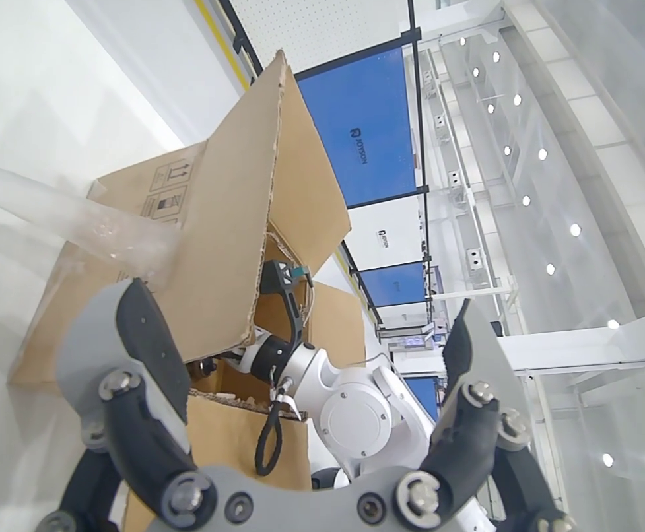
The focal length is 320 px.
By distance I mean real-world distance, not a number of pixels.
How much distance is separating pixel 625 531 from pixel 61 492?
7453 millimetres

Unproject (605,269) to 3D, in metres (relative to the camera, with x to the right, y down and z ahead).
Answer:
(4.424, 0.050, 4.923)

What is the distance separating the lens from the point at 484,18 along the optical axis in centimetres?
567.2

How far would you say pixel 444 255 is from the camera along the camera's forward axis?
6.545m

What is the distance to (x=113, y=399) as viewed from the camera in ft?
0.218

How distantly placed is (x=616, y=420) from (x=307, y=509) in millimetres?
7247

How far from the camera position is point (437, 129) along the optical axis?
6.690m

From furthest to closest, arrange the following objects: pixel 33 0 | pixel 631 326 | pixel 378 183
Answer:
pixel 631 326, pixel 378 183, pixel 33 0

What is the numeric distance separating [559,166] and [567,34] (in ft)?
6.994

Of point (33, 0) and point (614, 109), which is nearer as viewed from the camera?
point (33, 0)

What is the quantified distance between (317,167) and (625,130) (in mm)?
6431

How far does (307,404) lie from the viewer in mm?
334

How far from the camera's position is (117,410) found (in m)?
0.064

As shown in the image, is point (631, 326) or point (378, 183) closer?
point (378, 183)

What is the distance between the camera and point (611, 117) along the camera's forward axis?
4822 mm

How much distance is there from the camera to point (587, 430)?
5424mm

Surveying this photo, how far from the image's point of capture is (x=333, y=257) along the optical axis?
361.0 cm

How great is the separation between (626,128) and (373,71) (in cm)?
484.4

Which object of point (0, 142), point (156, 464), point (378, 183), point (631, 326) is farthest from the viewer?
point (631, 326)

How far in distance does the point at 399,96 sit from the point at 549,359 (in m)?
4.612

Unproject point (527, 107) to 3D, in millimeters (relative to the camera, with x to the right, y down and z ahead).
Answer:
(3759, -2928, 5973)

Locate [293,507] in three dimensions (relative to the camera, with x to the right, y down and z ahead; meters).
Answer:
(-0.005, 0.045, 0.055)

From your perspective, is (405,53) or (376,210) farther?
(376,210)
